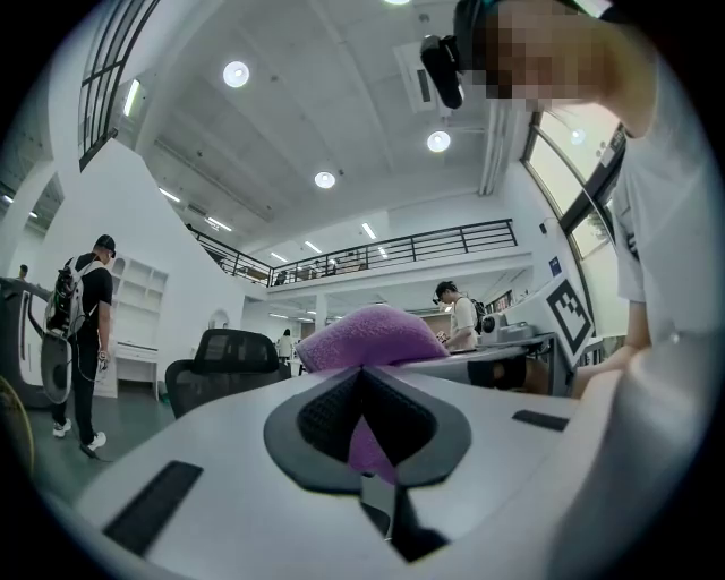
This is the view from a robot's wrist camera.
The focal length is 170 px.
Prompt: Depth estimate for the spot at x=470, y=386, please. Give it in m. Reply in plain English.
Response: 0.07 metres or so.

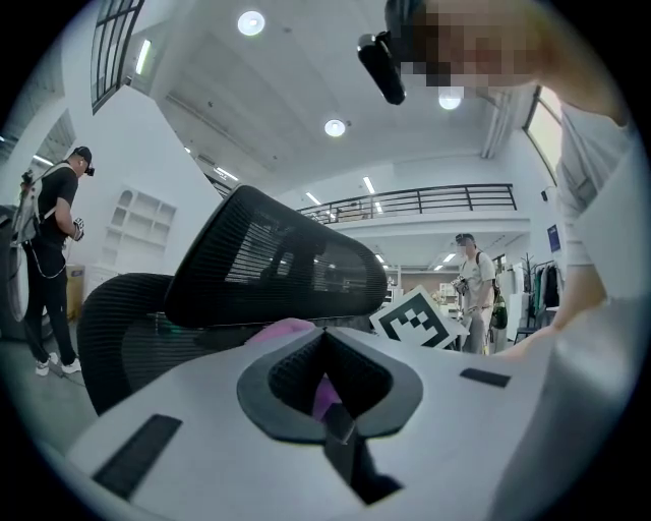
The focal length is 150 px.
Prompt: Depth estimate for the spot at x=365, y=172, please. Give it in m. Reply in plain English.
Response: 4.22 metres or so.

